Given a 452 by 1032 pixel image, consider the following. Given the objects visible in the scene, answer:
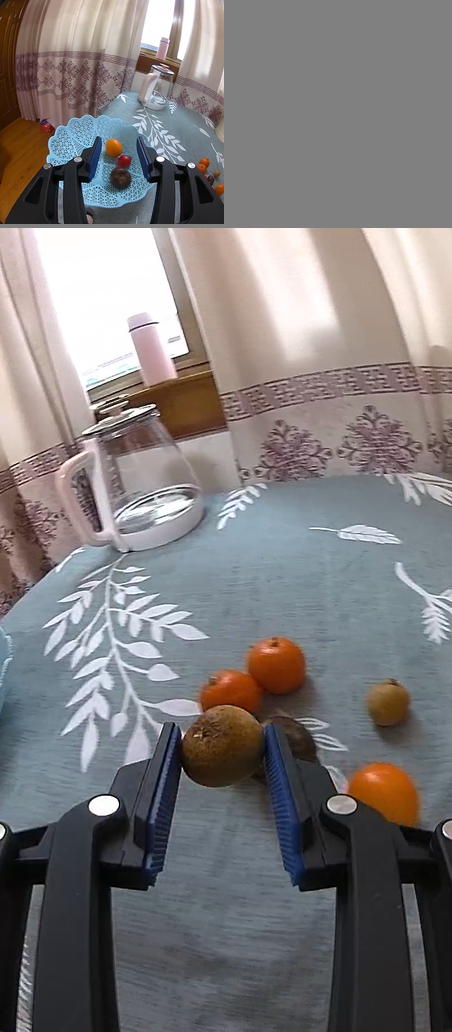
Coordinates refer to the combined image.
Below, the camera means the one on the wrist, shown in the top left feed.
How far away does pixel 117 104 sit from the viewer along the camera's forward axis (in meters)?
0.436

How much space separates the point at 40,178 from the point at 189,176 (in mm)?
105

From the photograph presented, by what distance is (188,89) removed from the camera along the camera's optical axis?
543 mm

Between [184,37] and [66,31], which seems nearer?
[184,37]

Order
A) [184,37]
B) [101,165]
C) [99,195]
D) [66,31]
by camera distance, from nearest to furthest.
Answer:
[99,195], [101,165], [184,37], [66,31]

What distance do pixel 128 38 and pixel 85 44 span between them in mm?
295

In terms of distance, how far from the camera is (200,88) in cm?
50.2

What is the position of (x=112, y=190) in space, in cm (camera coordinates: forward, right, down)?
(15.9, -0.1, 14.5)

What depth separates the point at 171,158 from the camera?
25.1 centimetres

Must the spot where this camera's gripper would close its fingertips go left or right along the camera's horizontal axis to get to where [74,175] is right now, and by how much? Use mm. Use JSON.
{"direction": "left", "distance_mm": 33}

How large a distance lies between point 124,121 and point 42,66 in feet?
3.278

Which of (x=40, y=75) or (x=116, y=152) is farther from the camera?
(x=40, y=75)

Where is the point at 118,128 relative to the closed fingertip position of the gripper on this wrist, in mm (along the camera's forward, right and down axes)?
(145, 11, 8)

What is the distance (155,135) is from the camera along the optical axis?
0.323 meters

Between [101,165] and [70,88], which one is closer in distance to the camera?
[101,165]

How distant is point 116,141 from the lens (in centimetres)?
23.3

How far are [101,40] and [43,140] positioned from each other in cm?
116.0

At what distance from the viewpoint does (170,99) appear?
592 mm

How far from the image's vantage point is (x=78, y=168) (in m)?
0.069

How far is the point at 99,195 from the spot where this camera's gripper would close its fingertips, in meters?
0.110

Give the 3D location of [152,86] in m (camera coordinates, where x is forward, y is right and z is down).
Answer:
(0.420, 0.169, -0.109)

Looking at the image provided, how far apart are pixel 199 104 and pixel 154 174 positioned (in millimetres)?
742

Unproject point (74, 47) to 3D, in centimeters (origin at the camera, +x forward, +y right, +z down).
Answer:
(59.0, -26.2, -43.6)

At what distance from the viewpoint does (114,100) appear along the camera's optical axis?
47.5 cm

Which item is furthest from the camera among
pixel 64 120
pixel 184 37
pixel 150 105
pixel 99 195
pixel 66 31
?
pixel 64 120

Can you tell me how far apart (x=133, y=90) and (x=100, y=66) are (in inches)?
11.05

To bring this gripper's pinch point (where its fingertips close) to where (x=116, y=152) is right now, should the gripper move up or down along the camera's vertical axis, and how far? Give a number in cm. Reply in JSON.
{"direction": "down", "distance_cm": 5.4}
